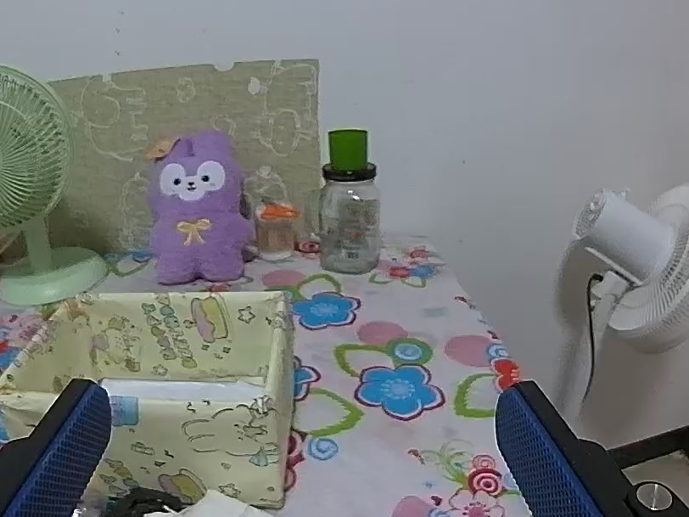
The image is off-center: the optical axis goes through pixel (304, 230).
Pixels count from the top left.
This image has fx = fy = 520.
Compute the position of the white floor fan relative to the camera in centimetres. Axis convention: x right, y forward, z up.
55.9, 64.9, -1.6
xyz of the purple plush toy relative to the camera, in centimetres, axes x right, y forward, z up.
-13.3, 67.5, 1.6
